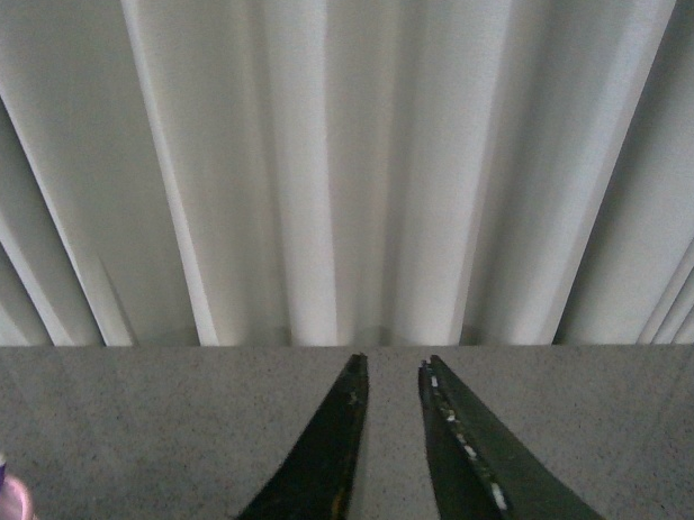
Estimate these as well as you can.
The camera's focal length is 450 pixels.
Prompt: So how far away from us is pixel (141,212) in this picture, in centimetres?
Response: 50.8 cm

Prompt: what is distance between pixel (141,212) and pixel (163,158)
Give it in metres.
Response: 0.122 m

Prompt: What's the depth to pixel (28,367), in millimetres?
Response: 524 mm

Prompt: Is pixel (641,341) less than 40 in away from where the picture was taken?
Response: yes

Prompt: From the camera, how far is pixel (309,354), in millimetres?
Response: 546 mm

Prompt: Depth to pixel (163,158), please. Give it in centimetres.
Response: 41.2 cm

